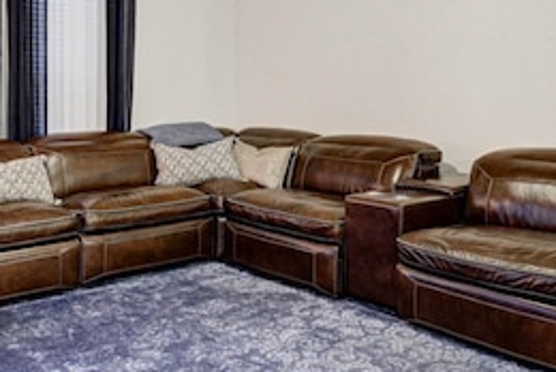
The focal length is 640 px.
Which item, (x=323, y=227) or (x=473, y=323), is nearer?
(x=473, y=323)

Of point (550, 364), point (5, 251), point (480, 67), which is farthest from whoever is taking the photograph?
point (480, 67)

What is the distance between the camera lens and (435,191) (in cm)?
408

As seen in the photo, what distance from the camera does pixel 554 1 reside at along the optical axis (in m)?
4.10

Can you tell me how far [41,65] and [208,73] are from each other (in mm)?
1776

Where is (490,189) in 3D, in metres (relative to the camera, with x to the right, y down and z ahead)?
(1.23, -0.01, 4.01)

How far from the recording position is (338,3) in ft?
17.5

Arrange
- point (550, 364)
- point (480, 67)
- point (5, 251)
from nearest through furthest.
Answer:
point (550, 364) → point (5, 251) → point (480, 67)

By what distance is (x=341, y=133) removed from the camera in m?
5.48

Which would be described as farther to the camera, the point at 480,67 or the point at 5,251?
the point at 480,67

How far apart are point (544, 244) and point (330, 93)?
8.36 ft

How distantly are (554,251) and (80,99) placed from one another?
3.67 metres

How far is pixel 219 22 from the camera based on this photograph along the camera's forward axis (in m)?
6.21

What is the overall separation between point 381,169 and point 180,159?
5.18 feet

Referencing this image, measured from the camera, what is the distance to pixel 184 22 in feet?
19.4

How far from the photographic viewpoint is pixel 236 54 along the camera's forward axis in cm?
638

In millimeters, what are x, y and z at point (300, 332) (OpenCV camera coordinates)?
(99, 744, 3588)

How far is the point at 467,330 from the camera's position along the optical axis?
3433 mm

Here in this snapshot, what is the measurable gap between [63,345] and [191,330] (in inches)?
26.3

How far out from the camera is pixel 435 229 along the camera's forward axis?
3800mm

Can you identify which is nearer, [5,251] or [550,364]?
[550,364]

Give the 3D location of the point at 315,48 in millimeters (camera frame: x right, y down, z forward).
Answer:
(317, -1220, 5583)

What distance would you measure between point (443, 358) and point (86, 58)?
354 centimetres
